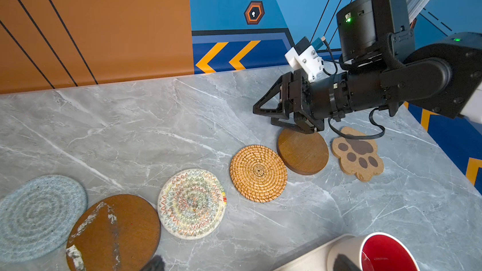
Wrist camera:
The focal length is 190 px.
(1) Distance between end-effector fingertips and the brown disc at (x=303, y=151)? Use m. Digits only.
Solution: 0.320
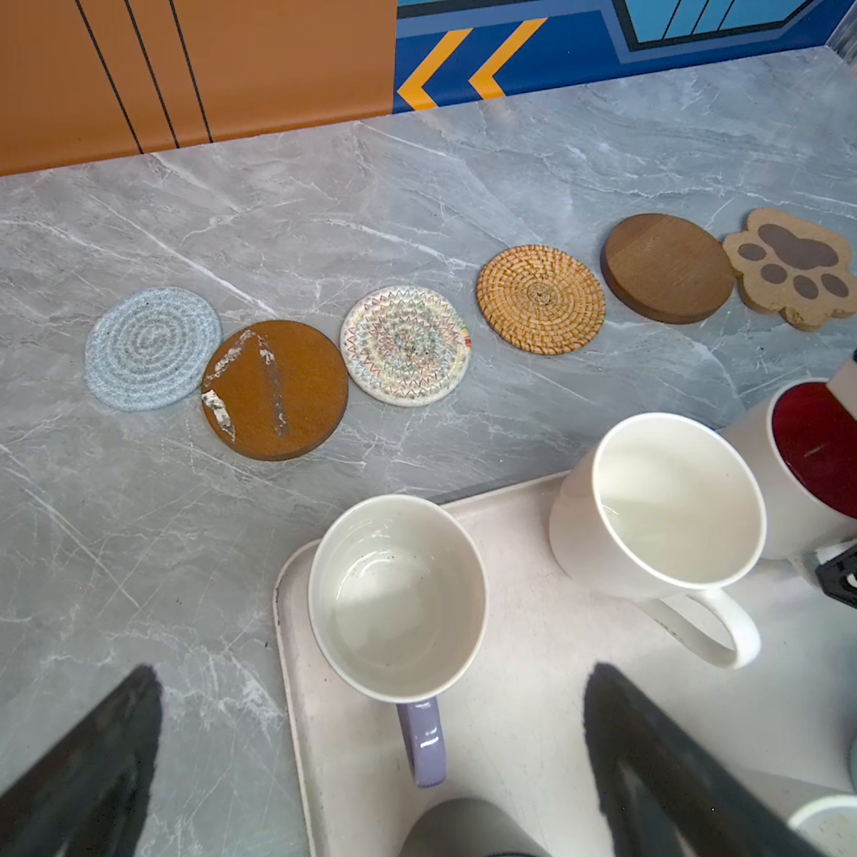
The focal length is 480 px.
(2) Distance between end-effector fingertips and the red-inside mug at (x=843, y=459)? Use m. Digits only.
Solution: 0.352
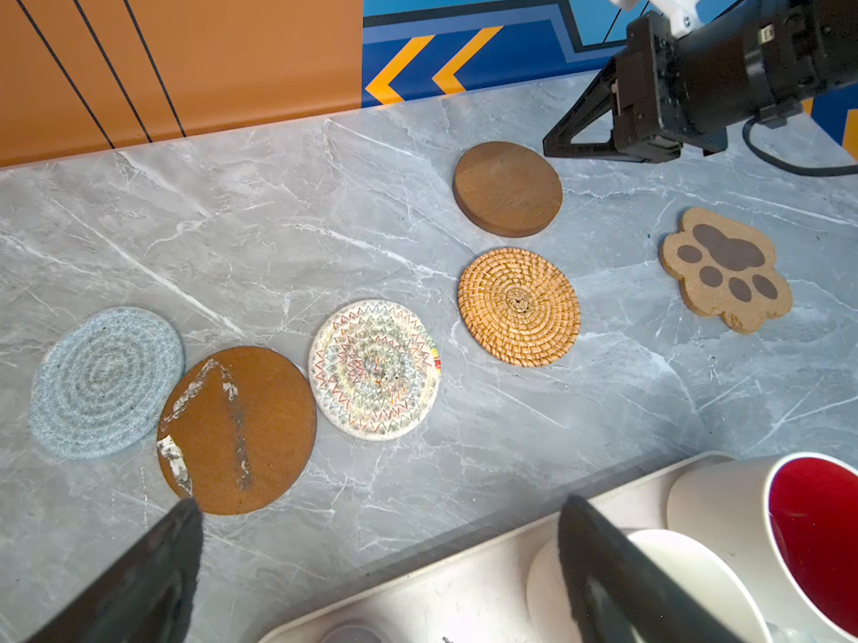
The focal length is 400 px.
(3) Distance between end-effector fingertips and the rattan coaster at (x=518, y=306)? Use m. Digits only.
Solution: 0.283
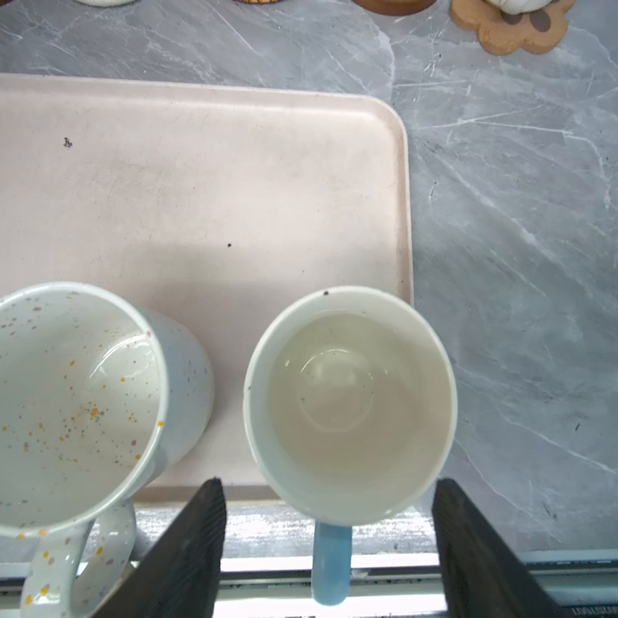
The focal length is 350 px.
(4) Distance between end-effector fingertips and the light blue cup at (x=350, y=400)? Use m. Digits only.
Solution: 0.136
